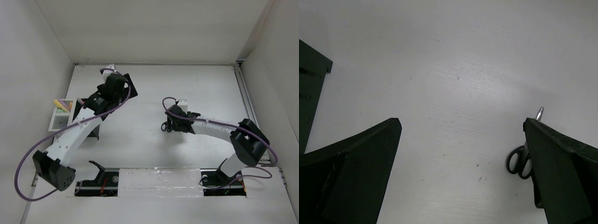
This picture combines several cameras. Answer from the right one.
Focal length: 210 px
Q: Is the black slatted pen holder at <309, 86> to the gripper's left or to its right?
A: The answer is left.
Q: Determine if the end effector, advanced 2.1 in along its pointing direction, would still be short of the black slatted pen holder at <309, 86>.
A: yes
